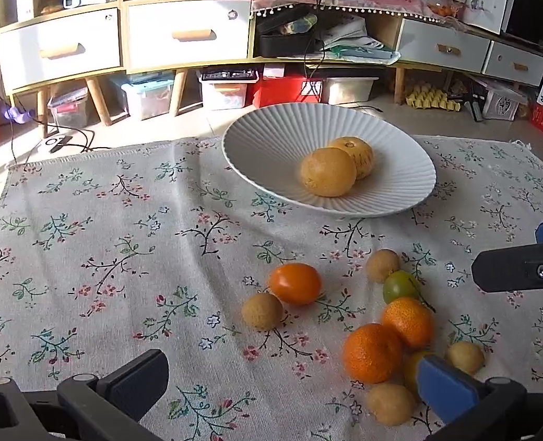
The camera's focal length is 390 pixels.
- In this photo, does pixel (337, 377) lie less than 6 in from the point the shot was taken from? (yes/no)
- no
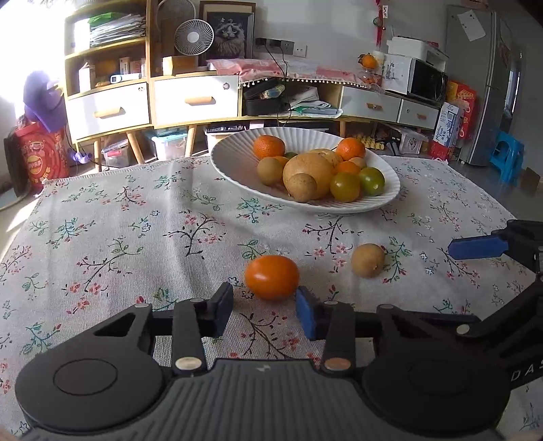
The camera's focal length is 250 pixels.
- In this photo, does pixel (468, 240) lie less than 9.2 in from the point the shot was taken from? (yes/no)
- yes
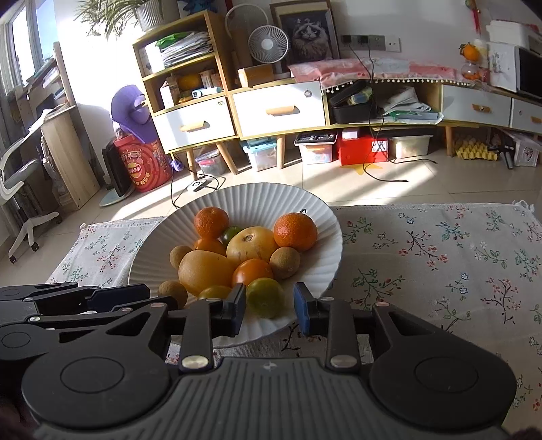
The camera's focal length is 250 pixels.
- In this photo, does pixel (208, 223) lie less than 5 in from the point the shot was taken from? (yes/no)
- no
